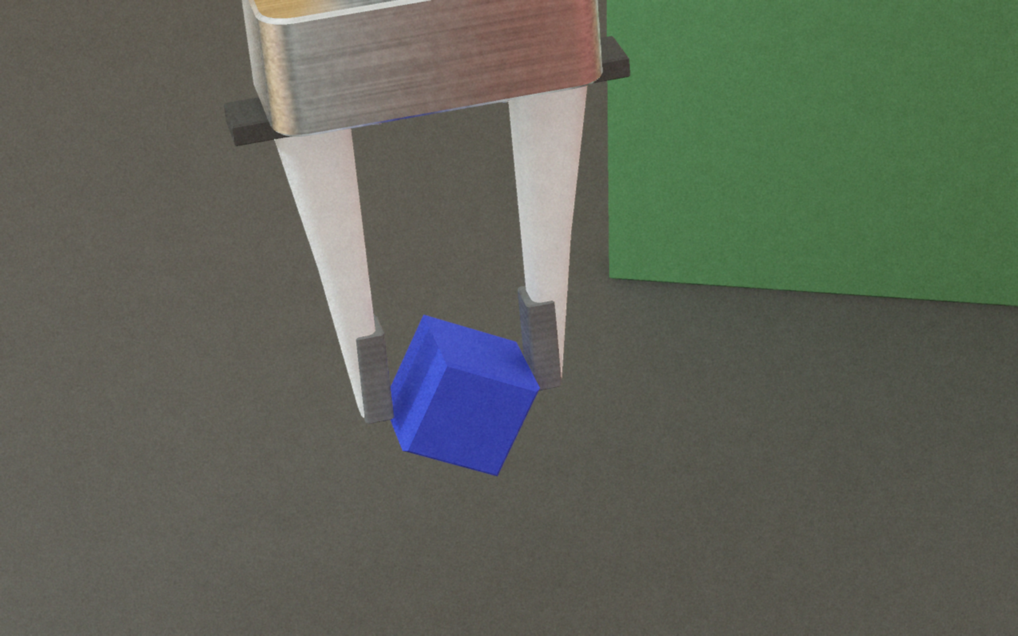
**If I'm looking through this camera, how far away is the cube at 461,396? [metres] Just the number.**
0.74

**If I'm looking through this camera, how far away is the spot at pixel 514,403? [metres] Just the number.**
0.75

**If I'm looking through this camera, how far away is the spot at pixel 347,292? [metres] Just the number.**
0.73

